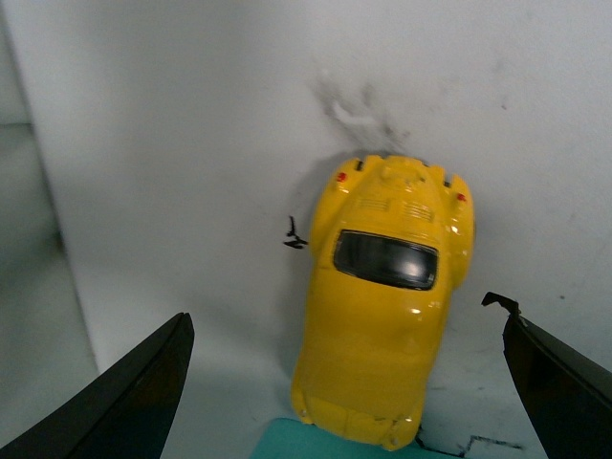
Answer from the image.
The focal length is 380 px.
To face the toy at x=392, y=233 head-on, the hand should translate 1.2 centimetres right and 2.3 centimetres up.
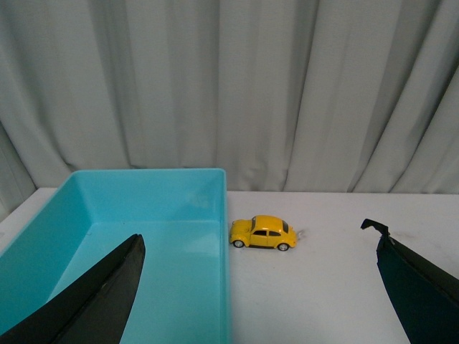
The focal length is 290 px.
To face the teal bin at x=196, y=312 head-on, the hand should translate 4.8 centimetres left and 25.1 centimetres down.
